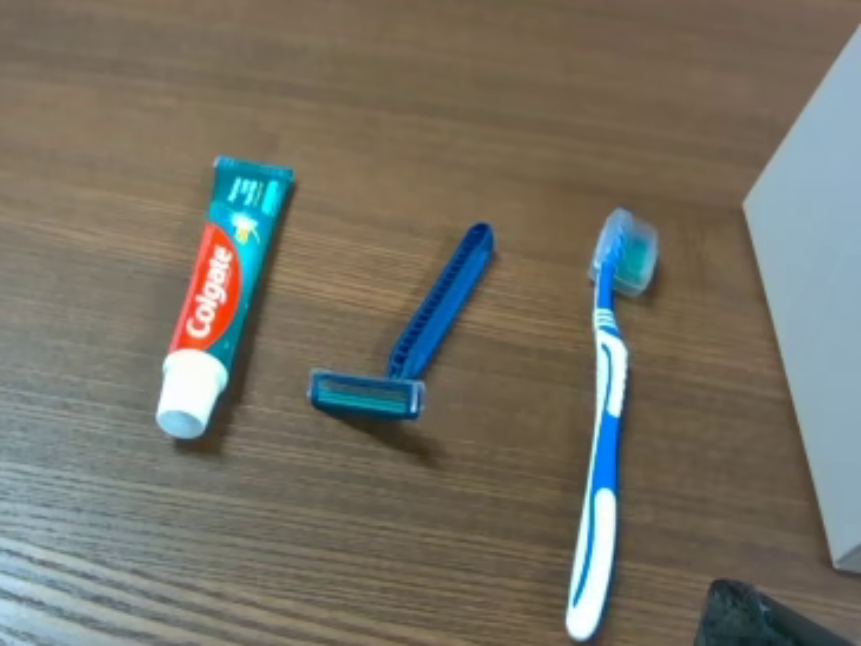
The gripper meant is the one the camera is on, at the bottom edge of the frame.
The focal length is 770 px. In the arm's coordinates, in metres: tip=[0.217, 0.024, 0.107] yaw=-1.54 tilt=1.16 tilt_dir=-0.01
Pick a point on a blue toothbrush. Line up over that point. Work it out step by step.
Blue toothbrush: pixel (623, 265)
Going straight down, the gripper lands: below the image
Offset right in the image ≈ 0.129 m
Offset up in the image ≈ 0.192 m
Image right, in the arm's axes = (cos(yaw), sin(yaw)) = (cos(-1.54), sin(-1.54)) = (0.031, -1.000)
Image up, in the arm's axes = (-sin(yaw), cos(yaw)) = (1.000, 0.031)
Move = offset right · image right + offset up · image up = 0.129 · (0.031, -1.000) + 0.192 · (1.000, 0.031) = (0.196, -0.123) m
Goal = tip + move = (0.217, 0.024) + (0.196, -0.123) = (0.413, -0.099) m
Length of the move = √(0.196² + (-0.123)²) = 0.231 m
Lined up already (within 0.02 m)? 0.231 ≥ 0.02, so no
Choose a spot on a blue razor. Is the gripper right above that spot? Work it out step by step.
Blue razor: pixel (350, 394)
Going straight down, the gripper lands: below the image
Offset right in the image ≈ 0.016 m
Offset up in the image ≈ 0.119 m
Image right, in the arm's axes = (cos(yaw), sin(yaw)) = (cos(-1.54), sin(-1.54)) = (0.031, -1.000)
Image up, in the arm's axes = (-sin(yaw), cos(yaw)) = (1.000, 0.031)
Move = offset right · image right + offset up · image up = 0.016 · (0.031, -1.000) + 0.119 · (1.000, 0.031) = (0.119, -0.012) m
Goal = tip + move = (0.217, 0.024) + (0.119, -0.012) = (0.336, 0.012) m
Length of the move = √(0.119² + (-0.012)²) = 0.120 m
Lined up (within 0.02 m)? 0.120 ≥ 0.02, so no
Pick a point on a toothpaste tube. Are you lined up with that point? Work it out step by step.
Toothpaste tube: pixel (251, 187)
Going straight down, the gripper lands: below the image
Offset right in the image ≈ -0.026 m
Offset up in the image ≈ 0.223 m
Image right, in the arm's axes = (cos(yaw), sin(yaw)) = (cos(-1.54), sin(-1.54)) = (0.031, -1.000)
Image up, in the arm's axes = (-sin(yaw), cos(yaw)) = (1.000, 0.031)
Move = offset right · image right + offset up · image up = -0.026 · (0.031, -1.000) + 0.223 · (1.000, 0.031) = (0.222, 0.033) m
Goal = tip + move = (0.217, 0.024) + (0.222, 0.033) = (0.439, 0.057) m
Length of the move = √(0.222² + 0.033²) = 0.224 m
Lined up (within 0.02 m)? 0.224 ≥ 0.02, so no
